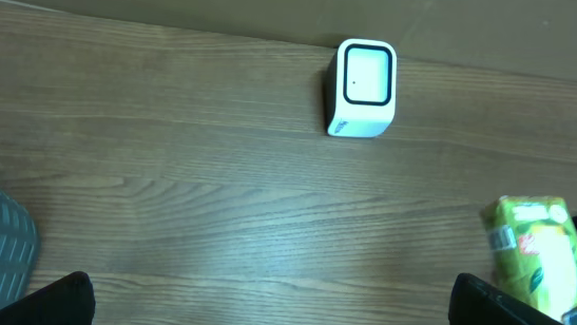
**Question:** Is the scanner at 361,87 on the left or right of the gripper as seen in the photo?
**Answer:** right

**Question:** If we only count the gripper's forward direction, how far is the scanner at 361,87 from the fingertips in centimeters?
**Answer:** 41.4 centimeters

